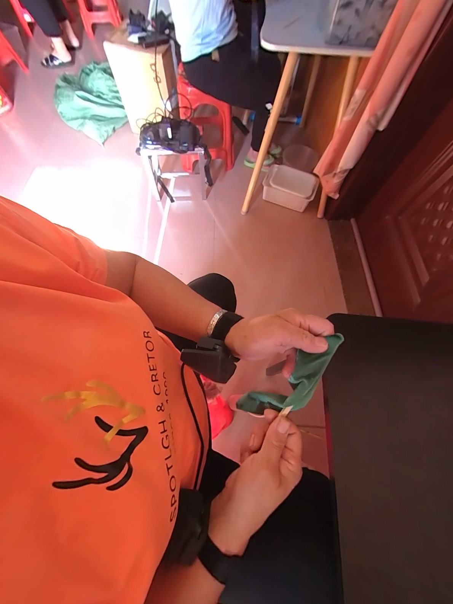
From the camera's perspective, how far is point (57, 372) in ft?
0.537

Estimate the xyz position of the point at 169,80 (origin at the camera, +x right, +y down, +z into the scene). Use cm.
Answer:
(-31.1, -121.2, 122.3)

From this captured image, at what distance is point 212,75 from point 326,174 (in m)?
0.688

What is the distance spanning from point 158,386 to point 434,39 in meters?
1.264

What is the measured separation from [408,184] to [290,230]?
562 millimetres

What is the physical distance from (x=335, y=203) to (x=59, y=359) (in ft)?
4.789

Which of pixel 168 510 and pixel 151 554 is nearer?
pixel 151 554

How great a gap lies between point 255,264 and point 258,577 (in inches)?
44.04

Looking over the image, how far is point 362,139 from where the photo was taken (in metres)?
0.912

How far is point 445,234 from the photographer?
2.729ft

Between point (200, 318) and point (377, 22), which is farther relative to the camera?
point (377, 22)

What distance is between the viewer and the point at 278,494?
237 millimetres

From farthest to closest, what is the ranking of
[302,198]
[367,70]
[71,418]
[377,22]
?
[302,198] > [367,70] > [377,22] > [71,418]

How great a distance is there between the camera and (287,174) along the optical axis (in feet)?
4.574

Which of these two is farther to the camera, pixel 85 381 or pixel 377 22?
pixel 377 22

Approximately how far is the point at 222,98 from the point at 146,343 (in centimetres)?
137.4

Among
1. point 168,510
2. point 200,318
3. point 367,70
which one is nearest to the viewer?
point 168,510

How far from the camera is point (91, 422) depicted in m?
0.168

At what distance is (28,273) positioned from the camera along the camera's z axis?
0.166 metres

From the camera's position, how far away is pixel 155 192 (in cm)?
138.2

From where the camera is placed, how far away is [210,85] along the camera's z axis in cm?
106.4

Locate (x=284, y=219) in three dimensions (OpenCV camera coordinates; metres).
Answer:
(0.353, -0.507, 1.369)

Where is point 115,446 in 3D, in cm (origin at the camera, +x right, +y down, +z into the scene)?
(-8.6, 11.2, 17.3)
